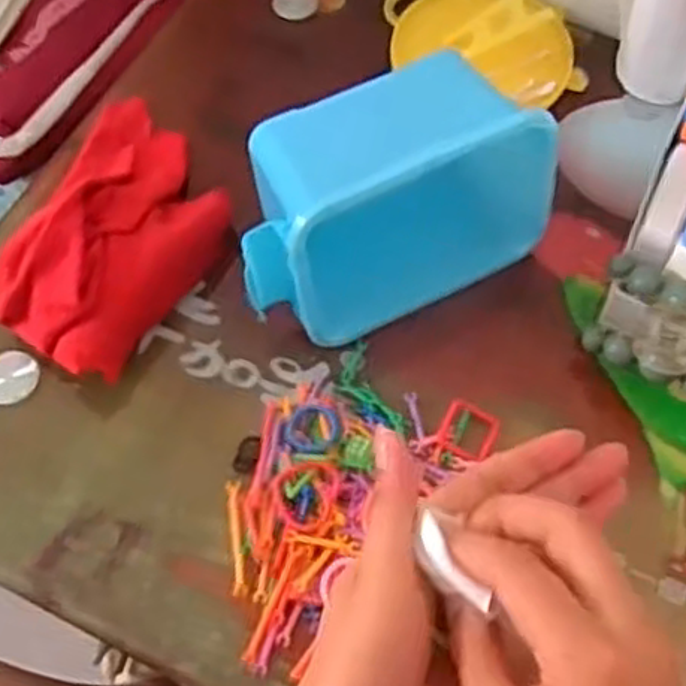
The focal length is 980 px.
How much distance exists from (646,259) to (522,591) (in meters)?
0.291

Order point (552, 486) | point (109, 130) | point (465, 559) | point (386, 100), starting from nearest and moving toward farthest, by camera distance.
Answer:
point (465, 559), point (552, 486), point (386, 100), point (109, 130)

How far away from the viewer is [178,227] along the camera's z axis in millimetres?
603

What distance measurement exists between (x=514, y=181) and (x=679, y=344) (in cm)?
13.1

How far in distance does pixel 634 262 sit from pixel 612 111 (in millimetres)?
163

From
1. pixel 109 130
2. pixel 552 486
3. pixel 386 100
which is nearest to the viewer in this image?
pixel 552 486

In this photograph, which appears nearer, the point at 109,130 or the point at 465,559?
the point at 465,559

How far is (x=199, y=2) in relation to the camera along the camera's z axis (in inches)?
29.06

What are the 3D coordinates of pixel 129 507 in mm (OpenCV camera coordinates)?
(-120, 92, 568)

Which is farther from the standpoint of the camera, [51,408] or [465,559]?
[51,408]

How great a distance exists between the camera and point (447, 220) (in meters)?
0.568

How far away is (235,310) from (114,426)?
0.340 feet

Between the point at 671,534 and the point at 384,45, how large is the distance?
1.289 feet

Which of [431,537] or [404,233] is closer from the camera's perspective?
[431,537]

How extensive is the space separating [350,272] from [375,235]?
28mm

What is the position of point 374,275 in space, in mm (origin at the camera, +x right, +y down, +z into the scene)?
(19, -40, 576)

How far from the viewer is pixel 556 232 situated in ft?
2.097

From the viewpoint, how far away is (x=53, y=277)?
566mm

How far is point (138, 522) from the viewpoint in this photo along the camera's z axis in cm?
56.5

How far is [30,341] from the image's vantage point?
1.917ft

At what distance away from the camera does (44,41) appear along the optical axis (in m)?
0.739

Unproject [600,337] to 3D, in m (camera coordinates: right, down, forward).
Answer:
(0.151, -0.004, 0.568)

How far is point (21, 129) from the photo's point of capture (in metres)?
0.705
